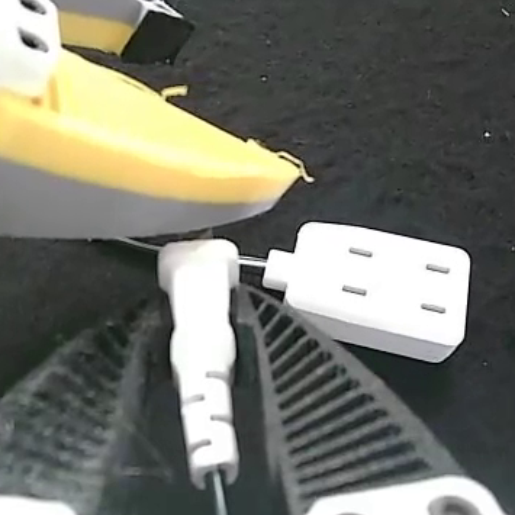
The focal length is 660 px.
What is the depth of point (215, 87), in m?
0.23
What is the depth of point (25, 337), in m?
0.19
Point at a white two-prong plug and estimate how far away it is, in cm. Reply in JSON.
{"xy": [202, 350], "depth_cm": 11.0}
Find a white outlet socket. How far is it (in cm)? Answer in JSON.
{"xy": [370, 286], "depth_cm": 18.0}
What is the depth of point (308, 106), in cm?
23.2
